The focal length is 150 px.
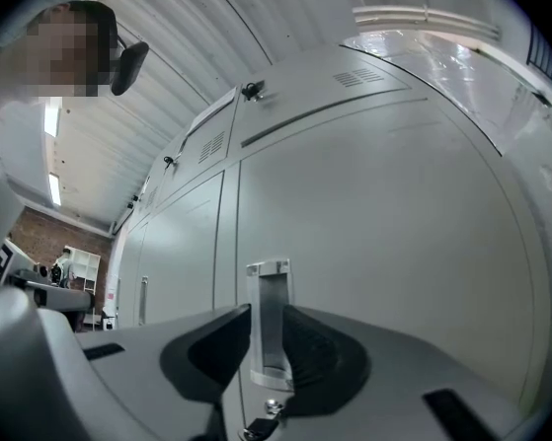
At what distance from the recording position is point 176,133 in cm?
146.3

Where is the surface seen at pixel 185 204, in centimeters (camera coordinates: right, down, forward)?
(-16.1, -3.0, 23.8)

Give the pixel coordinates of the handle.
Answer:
[270, 280]

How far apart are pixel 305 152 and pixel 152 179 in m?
0.621

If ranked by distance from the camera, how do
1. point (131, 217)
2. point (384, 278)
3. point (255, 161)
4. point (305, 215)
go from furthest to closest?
point (131, 217) > point (255, 161) > point (305, 215) > point (384, 278)

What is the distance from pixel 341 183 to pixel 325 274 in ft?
0.253

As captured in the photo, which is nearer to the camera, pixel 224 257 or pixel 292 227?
pixel 292 227

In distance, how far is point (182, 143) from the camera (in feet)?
1.401

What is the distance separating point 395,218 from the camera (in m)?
0.093

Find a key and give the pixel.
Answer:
(255, 436)

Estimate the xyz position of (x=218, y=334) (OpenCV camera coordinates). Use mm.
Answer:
(-28, 57, 59)

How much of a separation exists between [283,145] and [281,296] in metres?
0.168

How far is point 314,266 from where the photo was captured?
10.7 cm

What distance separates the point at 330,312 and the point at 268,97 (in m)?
0.355

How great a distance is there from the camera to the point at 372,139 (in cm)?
12.4

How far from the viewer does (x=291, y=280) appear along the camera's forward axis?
0.110 m

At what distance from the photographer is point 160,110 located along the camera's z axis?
1.167 m

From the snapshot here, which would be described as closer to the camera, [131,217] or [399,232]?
[399,232]

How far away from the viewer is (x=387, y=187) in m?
0.103
